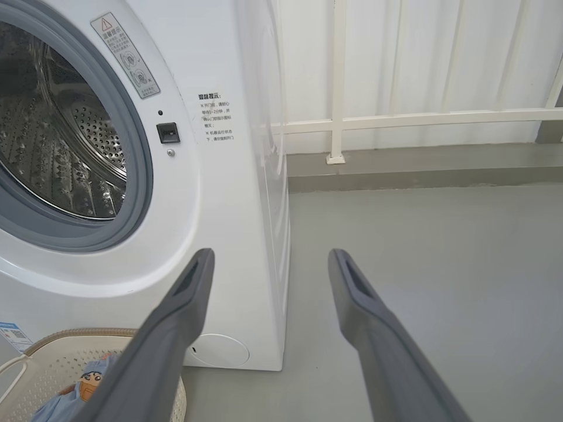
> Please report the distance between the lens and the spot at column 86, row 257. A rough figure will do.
~0.41 meters.
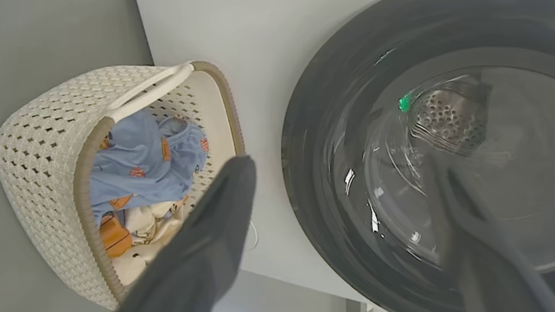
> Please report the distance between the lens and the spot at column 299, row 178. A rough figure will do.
~0.52 meters.
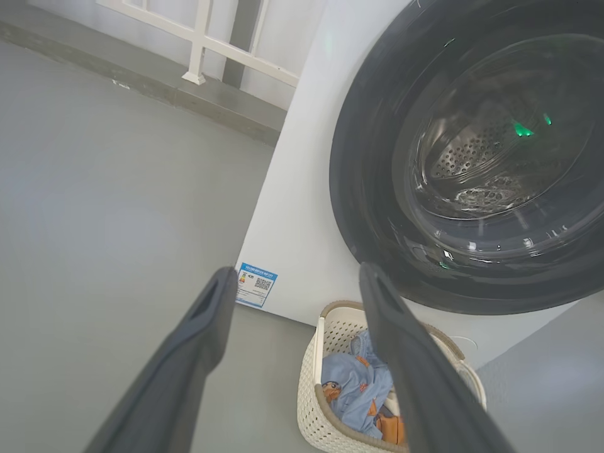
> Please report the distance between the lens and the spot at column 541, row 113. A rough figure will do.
~0.38 meters.
